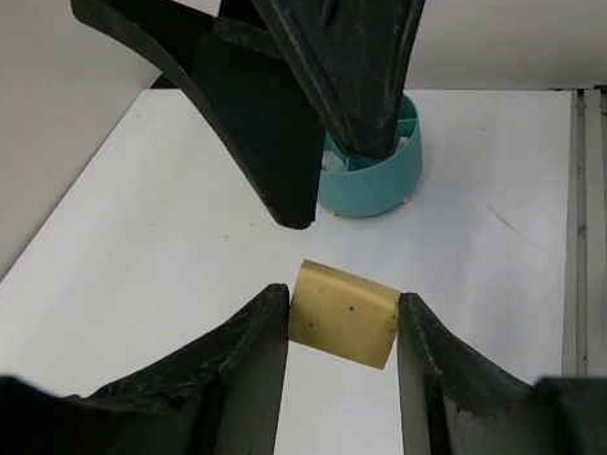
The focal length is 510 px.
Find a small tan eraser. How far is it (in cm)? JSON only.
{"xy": [344, 312], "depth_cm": 14.0}
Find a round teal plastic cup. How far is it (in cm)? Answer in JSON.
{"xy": [372, 187], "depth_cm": 54.6}
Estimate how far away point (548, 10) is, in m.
0.647
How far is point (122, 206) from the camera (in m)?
0.701
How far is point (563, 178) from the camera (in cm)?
58.9
